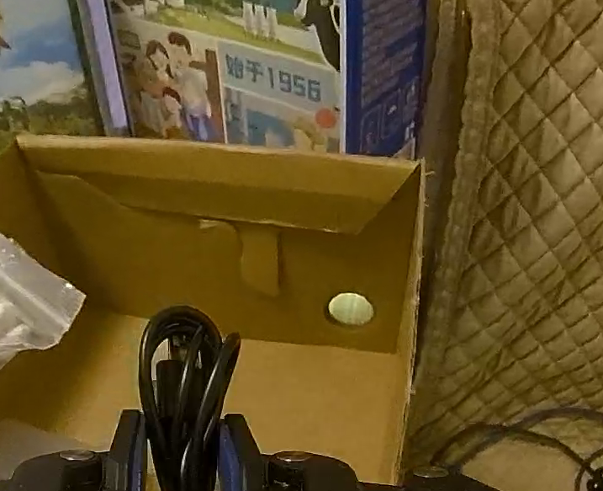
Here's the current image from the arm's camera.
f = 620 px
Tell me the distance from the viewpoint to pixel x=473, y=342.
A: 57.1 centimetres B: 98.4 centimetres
A: 57.1 centimetres
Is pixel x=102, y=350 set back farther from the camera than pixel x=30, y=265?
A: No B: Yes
B: Yes
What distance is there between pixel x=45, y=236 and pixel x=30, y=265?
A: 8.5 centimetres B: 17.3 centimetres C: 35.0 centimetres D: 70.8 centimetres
B: 17.3 centimetres
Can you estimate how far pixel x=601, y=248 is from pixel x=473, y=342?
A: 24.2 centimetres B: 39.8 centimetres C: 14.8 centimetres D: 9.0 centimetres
C: 14.8 centimetres
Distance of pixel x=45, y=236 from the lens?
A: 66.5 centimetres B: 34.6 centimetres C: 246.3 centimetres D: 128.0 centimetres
B: 34.6 centimetres
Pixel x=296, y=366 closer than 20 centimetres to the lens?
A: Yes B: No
B: No
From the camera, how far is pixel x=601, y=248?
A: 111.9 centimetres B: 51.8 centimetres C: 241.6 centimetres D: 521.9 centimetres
B: 51.8 centimetres
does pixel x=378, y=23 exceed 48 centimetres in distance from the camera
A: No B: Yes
A: No
